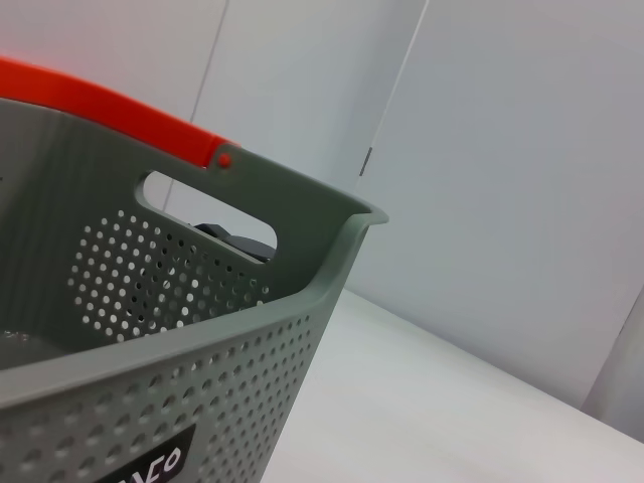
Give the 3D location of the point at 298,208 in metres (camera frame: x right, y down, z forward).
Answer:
(-0.010, -0.022, 0.363)

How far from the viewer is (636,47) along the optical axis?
2.348 feet

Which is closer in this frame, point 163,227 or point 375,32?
point 163,227

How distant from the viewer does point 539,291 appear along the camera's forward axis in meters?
0.780

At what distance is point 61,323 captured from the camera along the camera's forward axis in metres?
0.431

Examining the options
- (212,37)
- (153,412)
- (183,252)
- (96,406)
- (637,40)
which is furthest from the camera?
(637,40)

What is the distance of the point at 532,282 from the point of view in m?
0.782

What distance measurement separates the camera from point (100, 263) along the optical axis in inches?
16.52

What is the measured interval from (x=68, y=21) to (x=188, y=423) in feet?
0.993

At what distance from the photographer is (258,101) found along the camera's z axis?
1.988 ft

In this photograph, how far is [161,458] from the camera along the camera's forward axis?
20.8 centimetres

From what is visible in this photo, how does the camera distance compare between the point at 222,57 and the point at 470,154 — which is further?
the point at 470,154

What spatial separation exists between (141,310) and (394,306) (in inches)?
19.90

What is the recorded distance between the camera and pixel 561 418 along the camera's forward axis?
2.281ft

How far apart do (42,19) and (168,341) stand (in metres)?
0.300

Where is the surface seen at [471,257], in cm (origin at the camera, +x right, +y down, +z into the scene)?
(20.6, 1.5, 81.1)

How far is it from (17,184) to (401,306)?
56.6 centimetres

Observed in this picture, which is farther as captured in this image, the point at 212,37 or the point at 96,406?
the point at 212,37

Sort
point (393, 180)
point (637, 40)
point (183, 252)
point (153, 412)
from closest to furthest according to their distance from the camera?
point (153, 412), point (183, 252), point (637, 40), point (393, 180)

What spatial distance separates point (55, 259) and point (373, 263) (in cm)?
51.5

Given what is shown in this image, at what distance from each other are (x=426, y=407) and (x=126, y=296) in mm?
315

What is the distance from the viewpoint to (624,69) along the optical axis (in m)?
0.722

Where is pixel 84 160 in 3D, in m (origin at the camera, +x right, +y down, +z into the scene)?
(-0.155, -0.057, 0.413)
